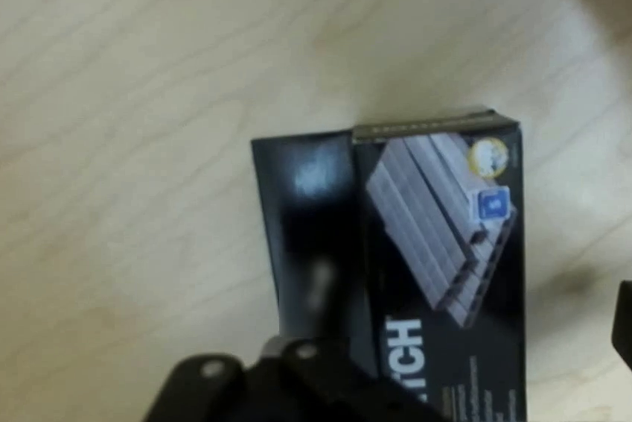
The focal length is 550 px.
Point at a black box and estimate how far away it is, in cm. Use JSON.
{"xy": [400, 262], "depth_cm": 14.4}
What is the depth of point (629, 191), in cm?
16.8
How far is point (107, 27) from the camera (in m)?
0.148
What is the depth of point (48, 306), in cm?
17.3
